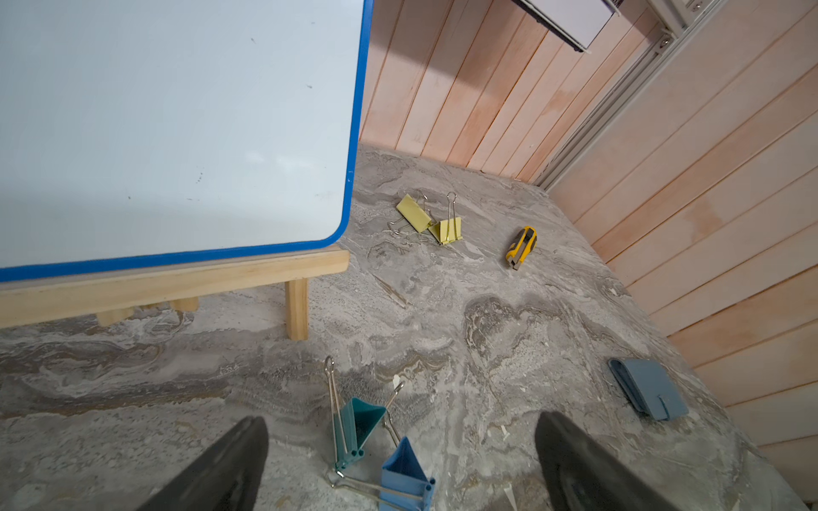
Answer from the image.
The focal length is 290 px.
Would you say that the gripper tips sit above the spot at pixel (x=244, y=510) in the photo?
Yes

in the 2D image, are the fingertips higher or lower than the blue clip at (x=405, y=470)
Higher

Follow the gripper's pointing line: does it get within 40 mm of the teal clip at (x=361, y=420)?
No

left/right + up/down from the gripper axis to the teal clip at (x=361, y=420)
Left: 27 mm; down: 86 mm

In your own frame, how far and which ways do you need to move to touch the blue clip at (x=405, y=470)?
Right: 2 mm; down: 109 mm; forward: 46 mm

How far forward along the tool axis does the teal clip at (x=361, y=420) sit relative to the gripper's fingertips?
63 mm

